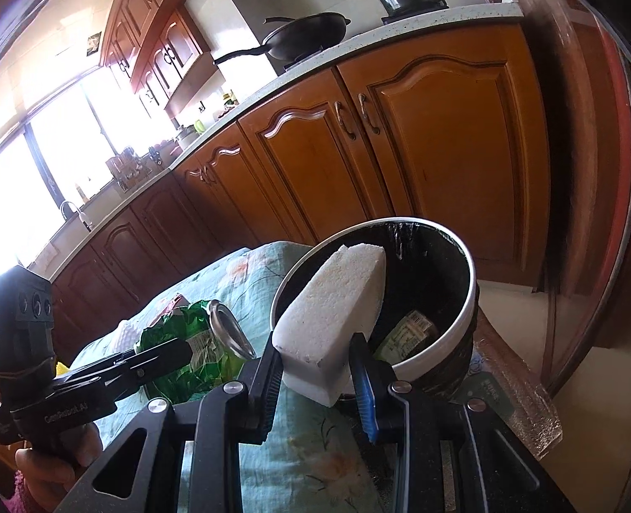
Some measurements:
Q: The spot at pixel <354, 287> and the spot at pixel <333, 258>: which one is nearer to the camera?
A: the spot at pixel <354, 287>
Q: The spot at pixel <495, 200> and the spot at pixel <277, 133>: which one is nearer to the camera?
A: the spot at pixel <495, 200>
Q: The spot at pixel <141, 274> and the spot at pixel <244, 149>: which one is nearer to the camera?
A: the spot at pixel <244, 149>
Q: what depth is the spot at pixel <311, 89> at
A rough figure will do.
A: I'd say 59 cm.
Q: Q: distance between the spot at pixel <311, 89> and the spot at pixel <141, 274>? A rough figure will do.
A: Roughly 148 cm.
